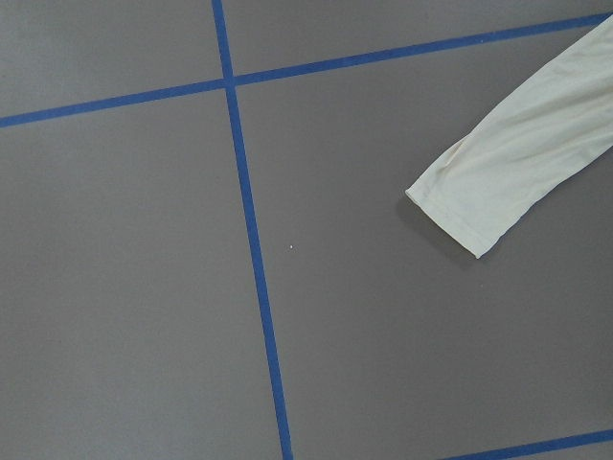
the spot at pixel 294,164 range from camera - 438 mm
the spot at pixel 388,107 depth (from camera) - 440 mm
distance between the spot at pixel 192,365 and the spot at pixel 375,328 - 180 mm
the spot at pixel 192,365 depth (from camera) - 428 mm
